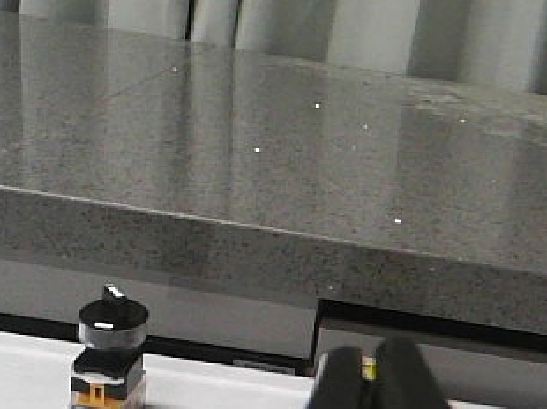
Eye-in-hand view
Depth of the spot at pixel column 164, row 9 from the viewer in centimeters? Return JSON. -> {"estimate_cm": 113.6}
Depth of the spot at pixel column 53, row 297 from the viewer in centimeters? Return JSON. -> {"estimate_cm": 56.4}
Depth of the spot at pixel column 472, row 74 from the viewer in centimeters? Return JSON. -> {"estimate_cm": 114.7}
